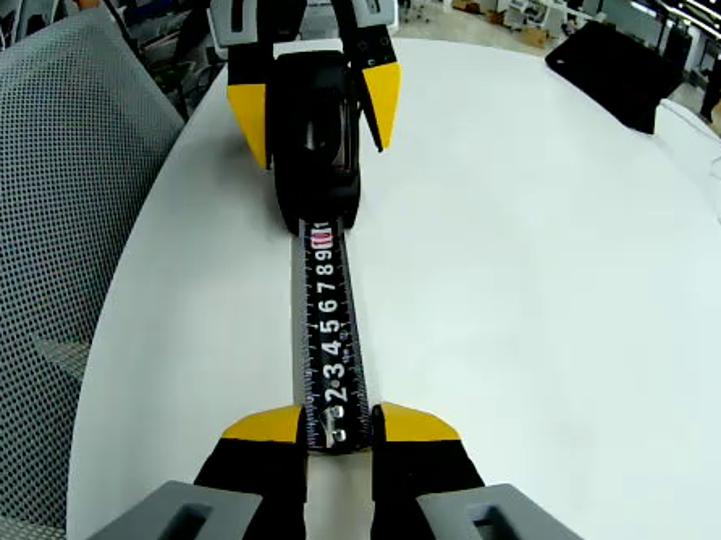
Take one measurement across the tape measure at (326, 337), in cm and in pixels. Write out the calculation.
Physical span: about 2.3 cm
Endpoints: (303, 339), (357, 335)
Span in pixels = sqrt((357 - 303)^2 + (339 - 335)^2) = 54 px
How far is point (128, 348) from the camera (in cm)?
14.3
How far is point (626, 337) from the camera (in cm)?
13.9
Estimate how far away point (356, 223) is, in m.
0.197
